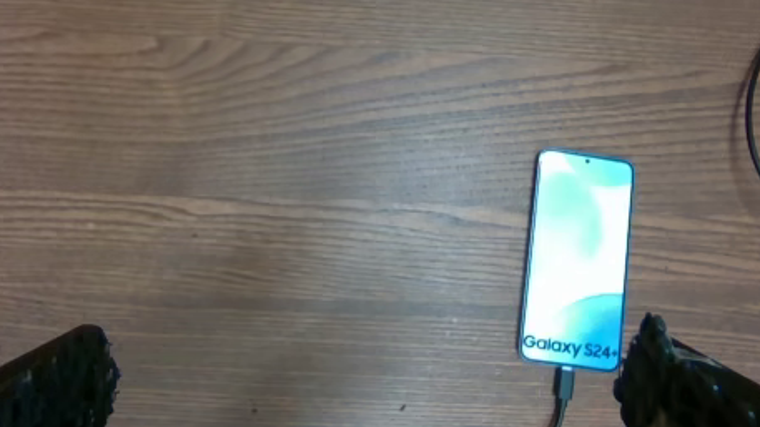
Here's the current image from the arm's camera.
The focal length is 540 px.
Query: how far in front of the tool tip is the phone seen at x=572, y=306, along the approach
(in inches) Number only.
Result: 9.4
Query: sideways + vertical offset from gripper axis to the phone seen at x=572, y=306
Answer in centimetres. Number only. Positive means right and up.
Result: [14.4, -19.4]
